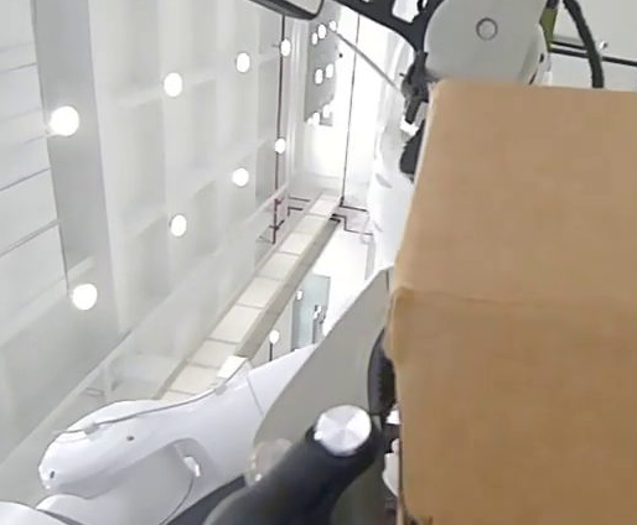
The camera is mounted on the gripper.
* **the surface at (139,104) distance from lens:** 5.81 m.
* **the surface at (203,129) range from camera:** 6.64 m.
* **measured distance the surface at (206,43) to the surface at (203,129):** 0.88 m.
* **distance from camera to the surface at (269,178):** 7.63 m.
